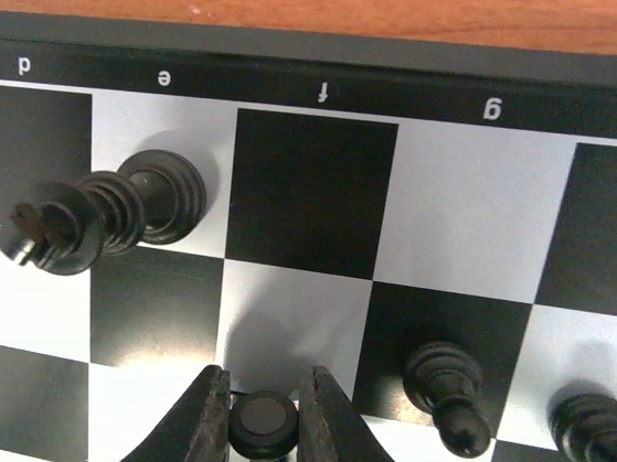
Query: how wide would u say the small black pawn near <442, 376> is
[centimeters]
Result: 2.1 cm
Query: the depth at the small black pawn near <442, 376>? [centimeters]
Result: 8.3 cm
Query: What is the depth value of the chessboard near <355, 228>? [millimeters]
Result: 87 mm
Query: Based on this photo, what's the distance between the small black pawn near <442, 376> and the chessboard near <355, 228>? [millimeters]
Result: 33 mm
